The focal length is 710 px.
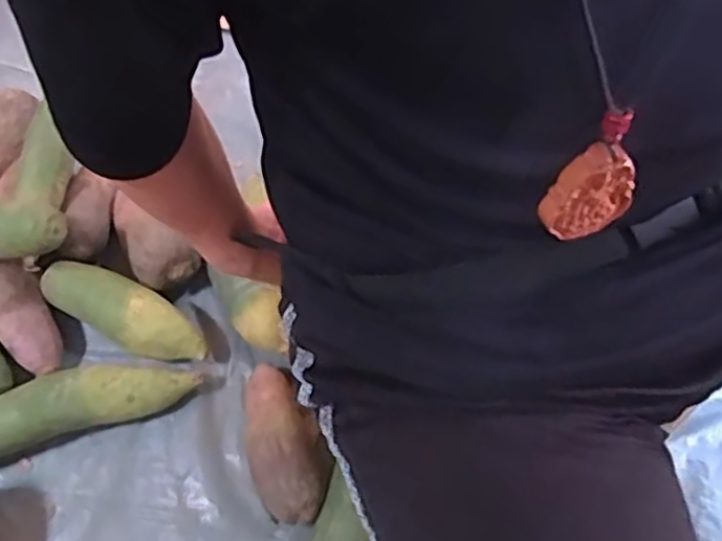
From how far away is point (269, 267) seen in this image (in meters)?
0.52

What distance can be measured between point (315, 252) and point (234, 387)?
39.2cm

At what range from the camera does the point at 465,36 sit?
0.23m

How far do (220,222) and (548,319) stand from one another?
0.757 ft

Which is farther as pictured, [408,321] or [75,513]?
[75,513]

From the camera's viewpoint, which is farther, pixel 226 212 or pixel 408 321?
pixel 226 212

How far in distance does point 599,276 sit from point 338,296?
0.472 feet

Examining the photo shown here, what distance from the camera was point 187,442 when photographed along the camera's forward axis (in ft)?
2.32

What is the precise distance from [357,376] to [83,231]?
464mm

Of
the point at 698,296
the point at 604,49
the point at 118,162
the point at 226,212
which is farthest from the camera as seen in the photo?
the point at 226,212

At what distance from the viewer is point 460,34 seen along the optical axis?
224 millimetres

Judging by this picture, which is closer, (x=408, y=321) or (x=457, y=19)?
(x=457, y=19)

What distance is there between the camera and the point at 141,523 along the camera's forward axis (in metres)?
0.67

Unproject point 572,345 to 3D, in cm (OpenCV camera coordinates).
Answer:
(9.7, 3.4, 34.2)

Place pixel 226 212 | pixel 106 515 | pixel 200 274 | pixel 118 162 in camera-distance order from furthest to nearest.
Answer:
1. pixel 200 274
2. pixel 106 515
3. pixel 226 212
4. pixel 118 162

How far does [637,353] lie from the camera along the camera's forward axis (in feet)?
1.16

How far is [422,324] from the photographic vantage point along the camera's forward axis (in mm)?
376

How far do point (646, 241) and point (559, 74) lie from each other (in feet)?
0.42

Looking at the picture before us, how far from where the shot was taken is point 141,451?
0.70 metres

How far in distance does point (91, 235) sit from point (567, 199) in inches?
24.34

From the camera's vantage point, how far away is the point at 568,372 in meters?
0.35

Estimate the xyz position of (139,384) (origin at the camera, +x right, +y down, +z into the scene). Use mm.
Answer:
(-217, 110, 694)

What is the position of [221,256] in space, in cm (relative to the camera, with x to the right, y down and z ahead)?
(-9.8, -1.0, 49.1)
